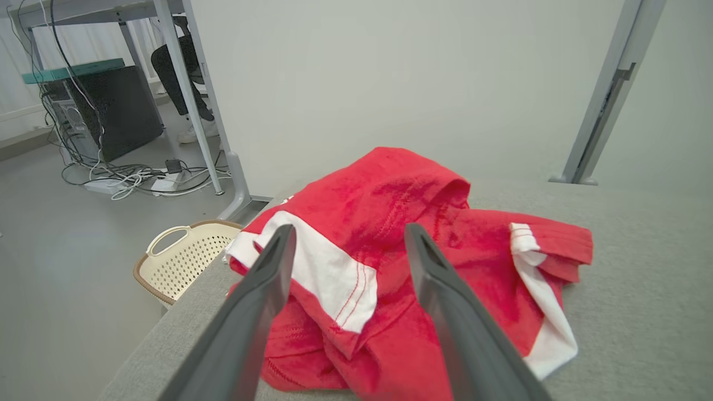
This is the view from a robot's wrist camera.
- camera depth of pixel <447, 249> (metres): 0.188
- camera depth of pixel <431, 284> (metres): 0.076
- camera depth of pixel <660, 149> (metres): 0.584
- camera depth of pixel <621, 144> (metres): 0.603
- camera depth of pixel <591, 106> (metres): 0.586
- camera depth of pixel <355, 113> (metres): 0.736
